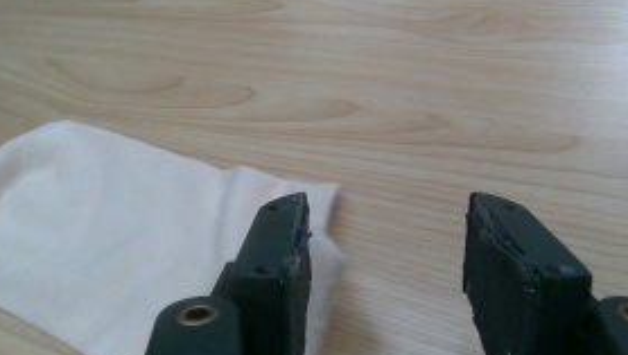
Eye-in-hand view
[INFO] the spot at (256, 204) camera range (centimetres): 18.3
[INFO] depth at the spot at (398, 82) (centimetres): 20.4
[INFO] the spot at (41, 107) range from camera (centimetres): 26.0
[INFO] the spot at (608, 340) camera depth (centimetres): 6.3
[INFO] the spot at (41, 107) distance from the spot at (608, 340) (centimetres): 27.1
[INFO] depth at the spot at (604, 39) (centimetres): 19.0
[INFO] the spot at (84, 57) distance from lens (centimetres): 27.8
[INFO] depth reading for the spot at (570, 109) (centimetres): 17.3
